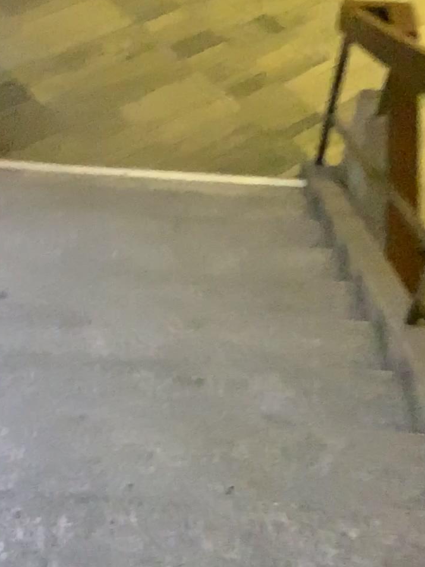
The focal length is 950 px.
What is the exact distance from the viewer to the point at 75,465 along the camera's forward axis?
2.20 meters

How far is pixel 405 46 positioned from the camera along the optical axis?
3.05 metres

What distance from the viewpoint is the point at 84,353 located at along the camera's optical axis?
9.11 ft

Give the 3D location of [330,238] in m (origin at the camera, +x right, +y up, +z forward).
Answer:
(0.48, 0.19, 3.93)

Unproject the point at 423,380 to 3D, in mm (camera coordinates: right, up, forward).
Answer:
(612, -282, 2753)

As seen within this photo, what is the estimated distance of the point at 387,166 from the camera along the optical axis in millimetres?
3985

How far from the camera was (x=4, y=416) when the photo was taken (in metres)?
2.39

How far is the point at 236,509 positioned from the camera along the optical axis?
212cm

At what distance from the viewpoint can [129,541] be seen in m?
1.98

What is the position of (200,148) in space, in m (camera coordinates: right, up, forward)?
(-0.06, 0.69, 4.91)

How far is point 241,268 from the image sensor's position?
3.56m

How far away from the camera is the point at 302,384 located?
8.96ft
